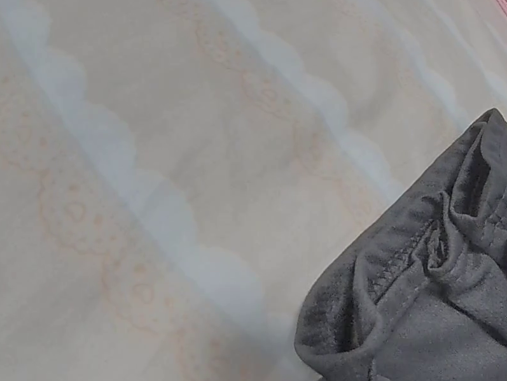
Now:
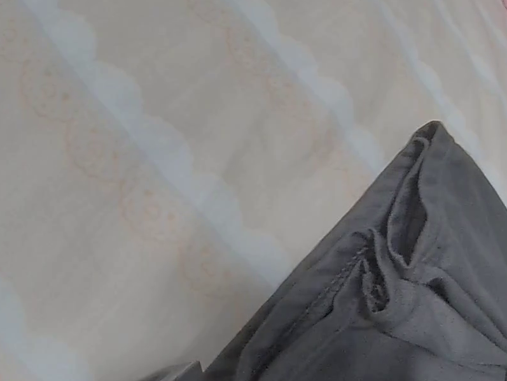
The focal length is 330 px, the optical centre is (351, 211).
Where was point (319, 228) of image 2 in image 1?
[300, 251]
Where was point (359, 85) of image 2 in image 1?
[354, 87]
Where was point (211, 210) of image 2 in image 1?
[151, 217]
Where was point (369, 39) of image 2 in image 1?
[367, 43]
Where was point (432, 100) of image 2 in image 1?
[445, 111]
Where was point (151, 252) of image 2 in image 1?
[66, 264]
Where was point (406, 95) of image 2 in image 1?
[412, 102]
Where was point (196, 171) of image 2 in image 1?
[138, 168]
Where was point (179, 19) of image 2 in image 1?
[146, 10]
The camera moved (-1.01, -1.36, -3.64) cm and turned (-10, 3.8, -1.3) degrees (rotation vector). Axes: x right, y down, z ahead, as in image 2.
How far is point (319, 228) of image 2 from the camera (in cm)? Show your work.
Match in image 1: (300, 251)
Lens distortion: small
Corrected for the turn = (300, 251) rotated by (10, -3.8, 1.3) degrees = (277, 192)
Disparity in x = 277 - 319 = -42 px
Pixels from centre = 277 - 351 = -74 px
Depth = (focal length × move right - pixels from centre × move ahead) / disparity = (330 × (-1.01) - (-74) × (-3.64)) / (-42) = (-333.3 - 269.36) / (-42) = -602.66 / (-42) = 14.3 cm
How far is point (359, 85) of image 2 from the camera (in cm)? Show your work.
Match in image 1: (354, 87)
Lens distortion: too large to triangulate
Depth by eye ≈ 16.9 cm
